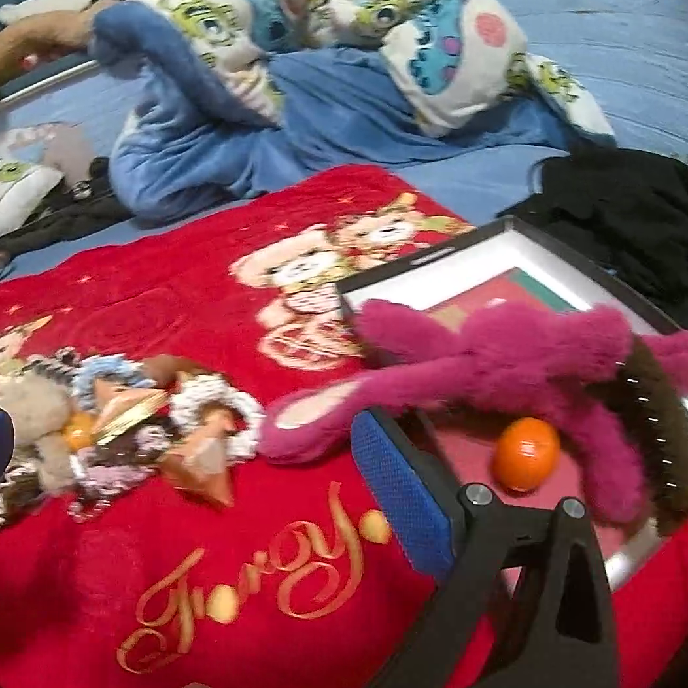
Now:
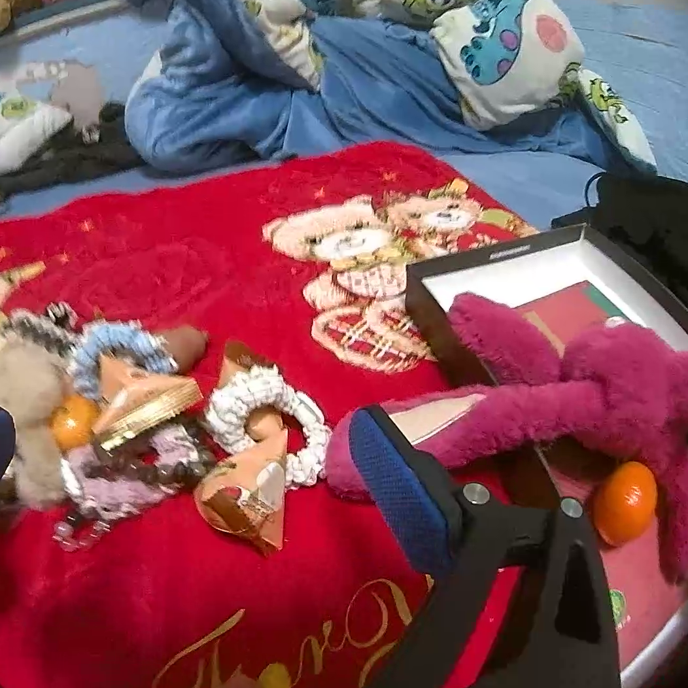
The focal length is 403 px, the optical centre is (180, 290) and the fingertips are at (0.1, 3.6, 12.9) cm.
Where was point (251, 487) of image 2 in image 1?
[193, 454]
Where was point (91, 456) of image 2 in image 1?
[93, 453]
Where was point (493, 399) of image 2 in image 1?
[377, 379]
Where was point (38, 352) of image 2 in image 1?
[49, 383]
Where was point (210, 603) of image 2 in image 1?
[179, 548]
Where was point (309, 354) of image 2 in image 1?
[257, 364]
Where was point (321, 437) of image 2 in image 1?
[257, 423]
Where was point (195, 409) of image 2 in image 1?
[165, 411]
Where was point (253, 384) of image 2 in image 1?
[200, 387]
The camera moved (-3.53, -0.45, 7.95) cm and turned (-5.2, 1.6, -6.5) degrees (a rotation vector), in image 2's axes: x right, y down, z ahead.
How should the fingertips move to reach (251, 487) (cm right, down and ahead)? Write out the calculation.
Same point in image 1: (193, 454)
Lens distortion: too large to triangulate
Depth ≈ 14.3 cm
Right of the camera ≈ 2.8 cm
Down from the camera ≈ 7.7 cm
Offset = (right, down, depth) − fingertips = (2.8, 7.7, 14.3) − (0.1, 3.6, 12.9) = (2.7, 4.1, 1.4) cm
Between the fingers? no
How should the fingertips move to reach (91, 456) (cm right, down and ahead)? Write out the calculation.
Same point in image 1: (93, 453)
Lens distortion: large, but it has little effect on this depth
Without the rotation = (93, 453) rotated by (5.2, -1.6, 6.5) degrees = (69, 402)
Disparity in y = 402 − 456 = -54 px
Pixels from centre = 402 − 290 = 112 px
Depth = (focal length × move down − pixels from centre × move ahead) ÷ disparity = (403 × (-0.45) − 112 × 7.95) ÷ (-54) = (-181.35 − 890.4) ÷ (-54) = -1071.75 ÷ (-54) = 19.8 cm
Right of the camera ≈ -4.7 cm
Down from the camera ≈ 8.8 cm
Offset = (right, down, depth) − fingertips = (-4.7, 8.8, 19.8) − (0.1, 3.6, 12.9) = (-4.8, 5.2, 6.9) cm
Between the fingers? no
